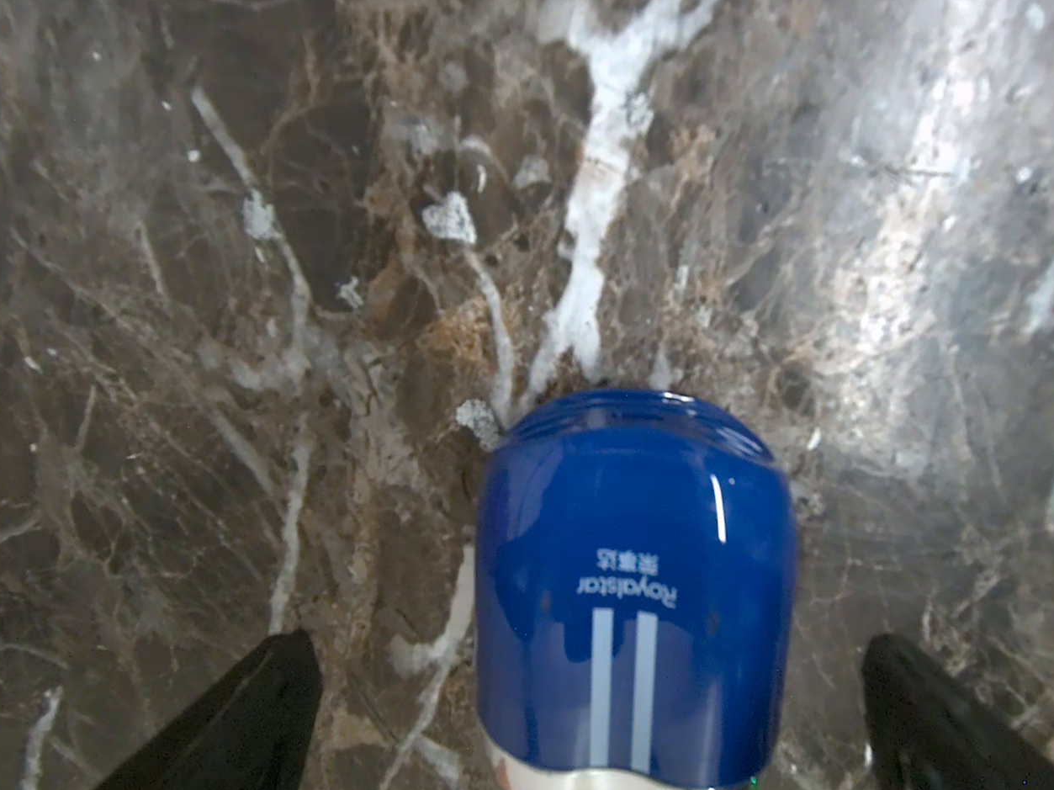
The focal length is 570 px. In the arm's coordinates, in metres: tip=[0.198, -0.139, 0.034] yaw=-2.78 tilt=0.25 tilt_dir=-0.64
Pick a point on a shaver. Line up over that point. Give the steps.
Shaver: pixel (631, 597)
Going straight down, the gripper lands at: (587, 658)
Gap right in the picture ≈ 0.008 m
Gap up in the picture ≈ 0.014 m
Picture right, in the arm's axes = (cos(yaw), sin(yaw)) = (cos(-2.78), sin(-2.78)) = (-0.935, -0.354)
Picture up, in the arm's axes = (-sin(yaw), cos(yaw)) = (0.354, -0.935)
Move = gap right * picture right + gap up * picture up = 0.008 * (-0.935, -0.354) + 0.014 * (0.354, -0.935) = (-0.003, -0.016) m
Goal = tip + move = (0.198, -0.139) + (-0.003, -0.016) = (0.195, -0.155) m
Length of the move = sqrt((-0.003)^2 + (-0.016)^2) = 0.016 m
Lined up already (within 0.02 m)? 0.016 < 0.02, so yes
